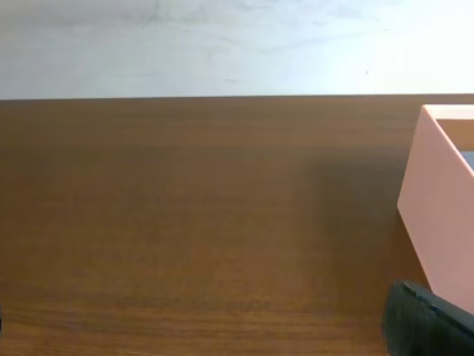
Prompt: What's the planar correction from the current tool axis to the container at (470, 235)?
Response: Move 0.162 m to the right and 0.071 m down.

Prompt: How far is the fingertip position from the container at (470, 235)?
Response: That's about 0.215 m.

